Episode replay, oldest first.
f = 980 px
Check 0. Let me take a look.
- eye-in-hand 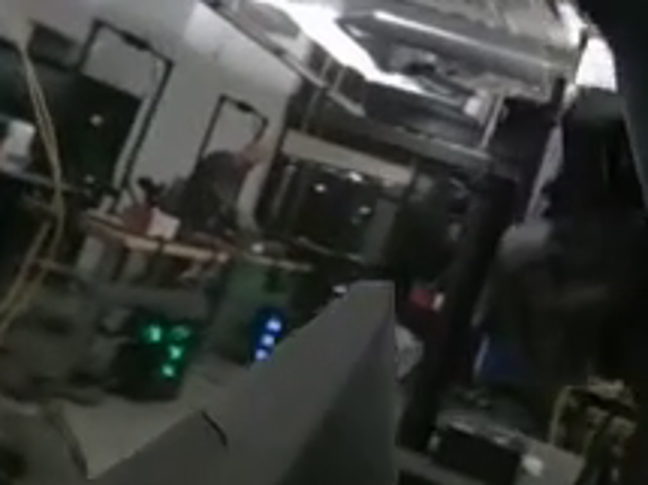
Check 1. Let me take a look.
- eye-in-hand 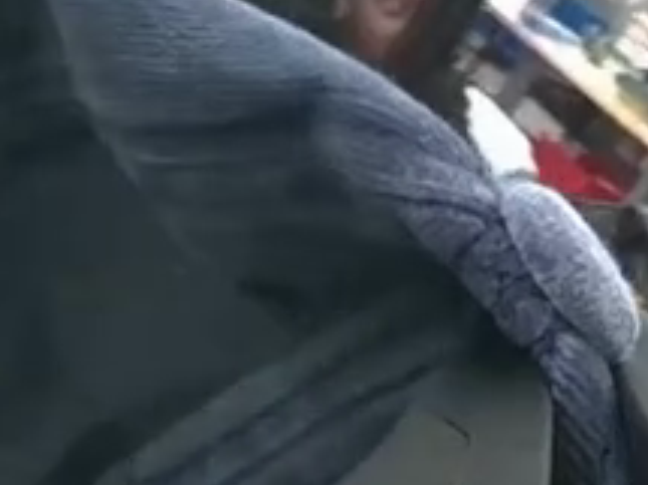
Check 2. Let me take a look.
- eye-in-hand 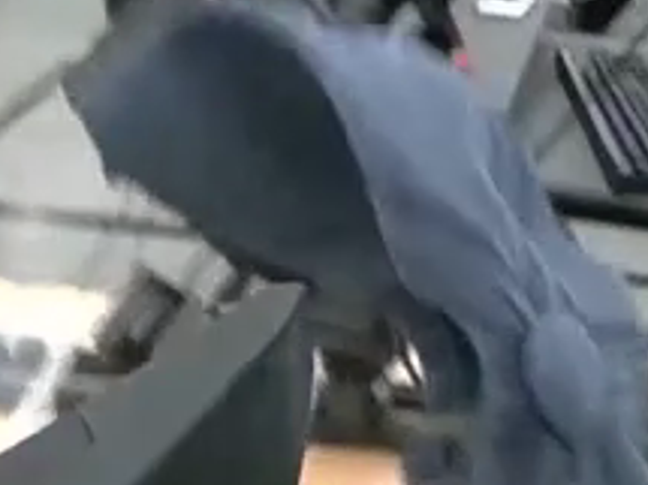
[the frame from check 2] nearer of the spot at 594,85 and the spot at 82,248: the spot at 594,85
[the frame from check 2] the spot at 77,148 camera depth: 3.4 m
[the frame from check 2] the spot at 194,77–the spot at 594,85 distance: 1.3 m
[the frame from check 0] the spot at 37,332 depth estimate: 5.4 m
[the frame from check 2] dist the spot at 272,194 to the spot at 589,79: 1.3 m
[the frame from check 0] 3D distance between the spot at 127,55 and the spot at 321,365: 5.8 m
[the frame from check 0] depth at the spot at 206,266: 5.7 m
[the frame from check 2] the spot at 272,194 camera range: 0.2 m
